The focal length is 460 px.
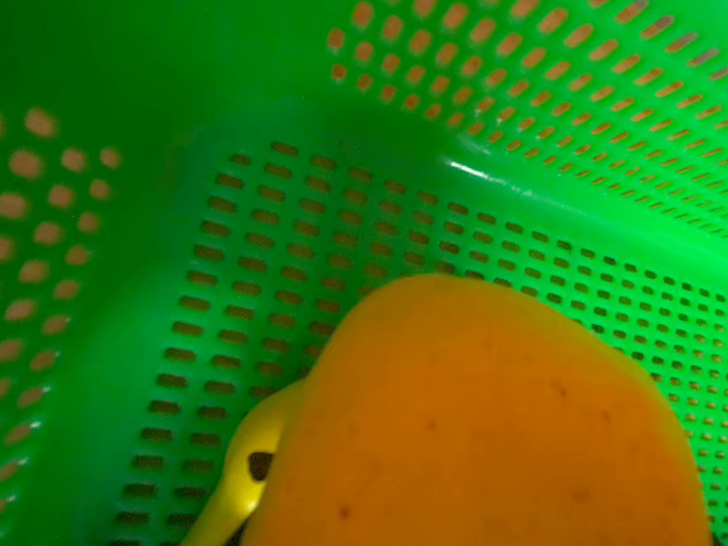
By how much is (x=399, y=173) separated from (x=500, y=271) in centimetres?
4.9

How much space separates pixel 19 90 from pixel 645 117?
135 millimetres

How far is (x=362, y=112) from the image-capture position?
14.0cm

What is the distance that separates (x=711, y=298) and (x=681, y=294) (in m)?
0.020

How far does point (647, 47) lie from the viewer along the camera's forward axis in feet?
0.292

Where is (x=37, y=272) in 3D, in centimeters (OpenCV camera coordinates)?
(-6.4, -0.1, 11.2)

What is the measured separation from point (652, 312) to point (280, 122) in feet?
0.527

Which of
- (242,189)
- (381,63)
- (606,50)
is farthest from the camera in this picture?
(242,189)

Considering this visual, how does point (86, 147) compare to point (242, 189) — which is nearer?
point (86, 147)

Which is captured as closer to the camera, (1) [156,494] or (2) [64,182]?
(2) [64,182]

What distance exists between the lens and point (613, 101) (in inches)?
4.28

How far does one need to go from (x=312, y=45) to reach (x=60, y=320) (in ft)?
0.272

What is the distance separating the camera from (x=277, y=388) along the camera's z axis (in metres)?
0.148

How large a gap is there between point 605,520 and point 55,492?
0.433 feet

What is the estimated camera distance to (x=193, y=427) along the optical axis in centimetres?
14.4

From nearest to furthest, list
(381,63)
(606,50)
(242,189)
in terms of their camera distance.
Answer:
(606,50), (381,63), (242,189)

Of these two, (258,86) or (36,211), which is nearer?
(36,211)

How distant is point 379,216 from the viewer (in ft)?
0.495

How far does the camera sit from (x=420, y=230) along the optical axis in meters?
0.153

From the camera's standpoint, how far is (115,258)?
132 mm

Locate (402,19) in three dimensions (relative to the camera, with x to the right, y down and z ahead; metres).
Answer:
(0.009, -0.054, 0.103)

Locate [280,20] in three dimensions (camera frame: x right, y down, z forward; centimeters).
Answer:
(-1.8, -5.5, 11.1)

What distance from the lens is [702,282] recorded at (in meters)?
0.183
